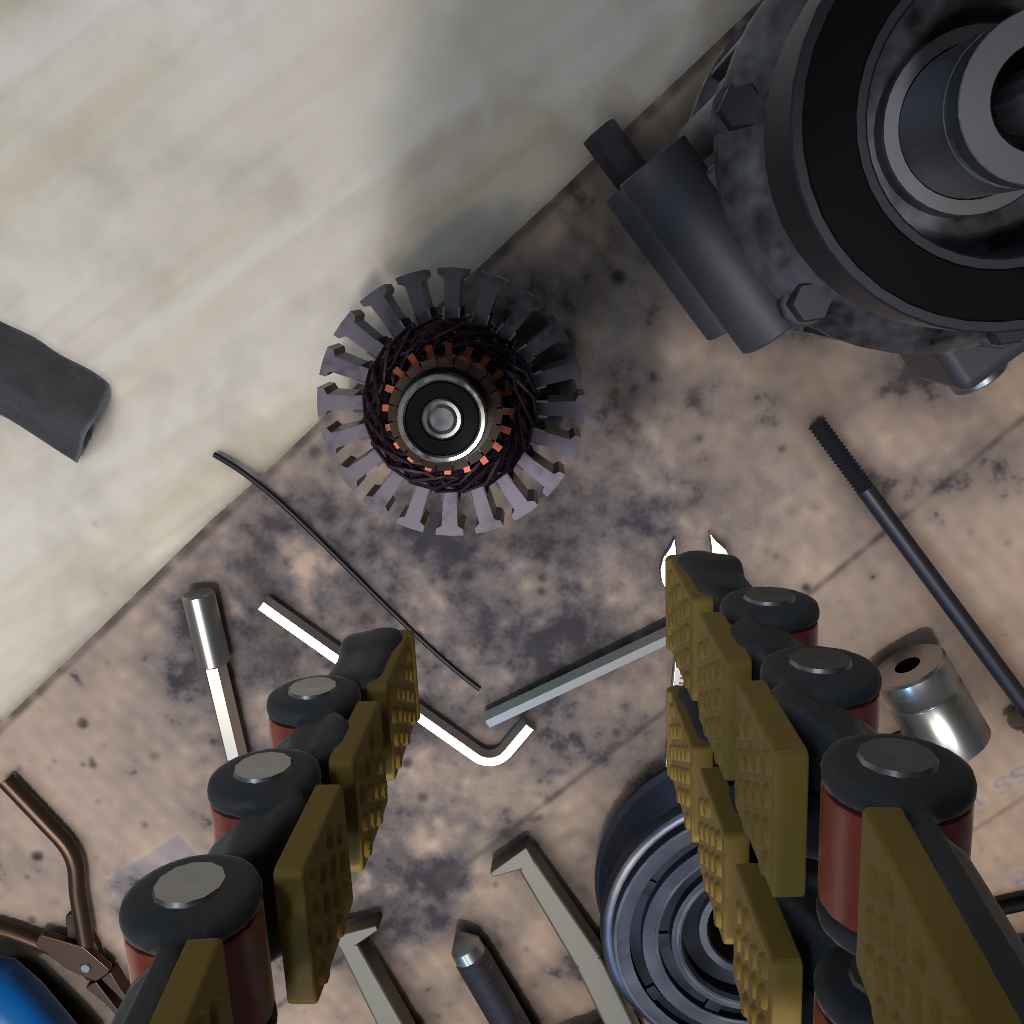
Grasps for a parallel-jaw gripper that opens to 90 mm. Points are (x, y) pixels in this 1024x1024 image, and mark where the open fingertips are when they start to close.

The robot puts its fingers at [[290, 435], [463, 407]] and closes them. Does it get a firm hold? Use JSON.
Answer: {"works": false, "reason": "blocked"}

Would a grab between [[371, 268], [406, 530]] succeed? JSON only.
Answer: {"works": true}

